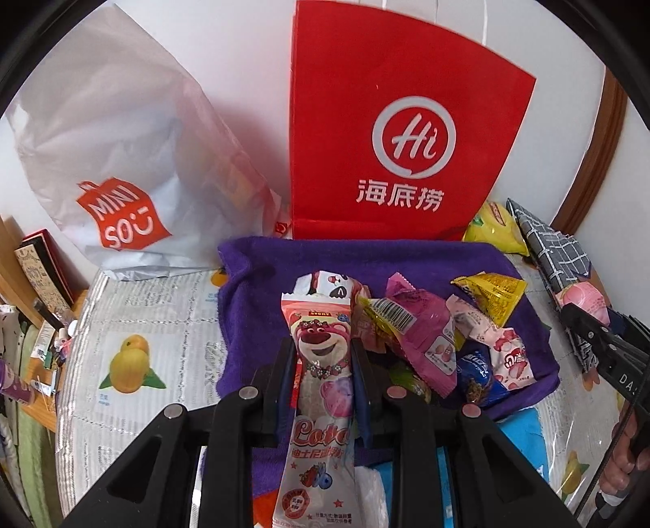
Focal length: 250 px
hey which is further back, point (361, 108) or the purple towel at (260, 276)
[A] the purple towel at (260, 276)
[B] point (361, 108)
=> A
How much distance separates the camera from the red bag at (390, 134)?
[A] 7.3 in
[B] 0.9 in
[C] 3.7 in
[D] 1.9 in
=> A
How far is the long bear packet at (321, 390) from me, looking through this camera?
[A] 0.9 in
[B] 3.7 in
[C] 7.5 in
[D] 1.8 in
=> B
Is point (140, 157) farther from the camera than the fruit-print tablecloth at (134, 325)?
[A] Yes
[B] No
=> B
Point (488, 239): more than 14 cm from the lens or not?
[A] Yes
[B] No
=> A
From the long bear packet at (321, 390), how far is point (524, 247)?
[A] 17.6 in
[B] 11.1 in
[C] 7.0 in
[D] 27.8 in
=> A
